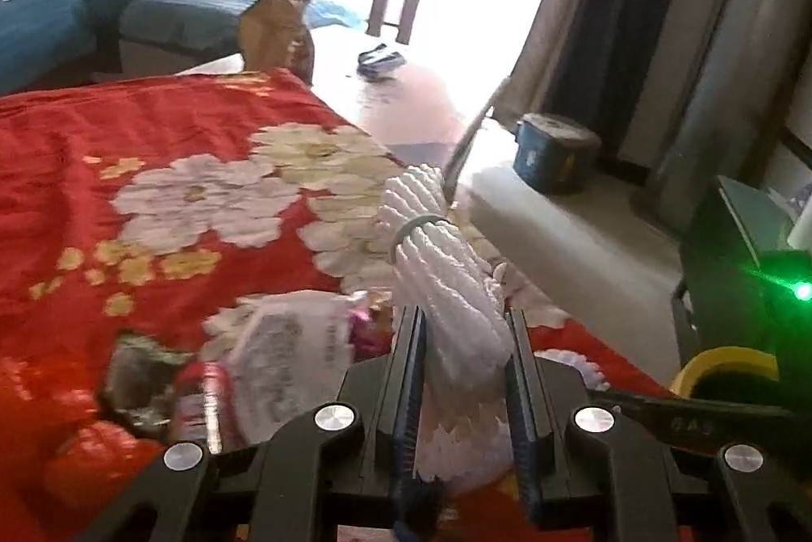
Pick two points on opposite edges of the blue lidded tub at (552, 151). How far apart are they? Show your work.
Actual size ≈ 32.2 cm
Edge pixels: (516, 147), (593, 166)
Size in the image = √((593 − 516)² + (166 − 147)²) = 79 px
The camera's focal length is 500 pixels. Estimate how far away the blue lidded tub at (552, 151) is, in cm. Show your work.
Depth = focal length × actual size ÷ size in the image = 500 × 32.2 ÷ 79 = 203.8 cm
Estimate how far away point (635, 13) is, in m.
1.879
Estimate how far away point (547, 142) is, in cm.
188.1
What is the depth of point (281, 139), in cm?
51.1
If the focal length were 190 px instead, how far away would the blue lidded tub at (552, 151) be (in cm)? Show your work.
Depth = focal length × actual size ÷ size in the image = 190 × 32.2 ÷ 79 = 77.4 cm
